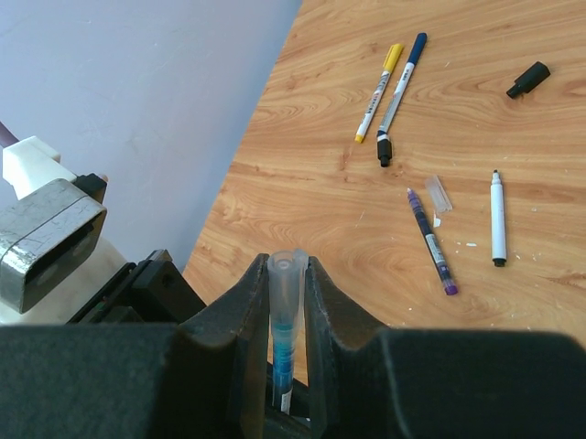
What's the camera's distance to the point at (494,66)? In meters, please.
The point at (494,66) sits about 0.354 m away.
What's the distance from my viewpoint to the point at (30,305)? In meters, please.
Roughly 0.142 m from the viewpoint.
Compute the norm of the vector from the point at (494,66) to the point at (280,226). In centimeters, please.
About 32.3 cm, straight-line.
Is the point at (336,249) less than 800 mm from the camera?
yes
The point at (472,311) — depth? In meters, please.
Around 0.287 m.
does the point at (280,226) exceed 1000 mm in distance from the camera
no
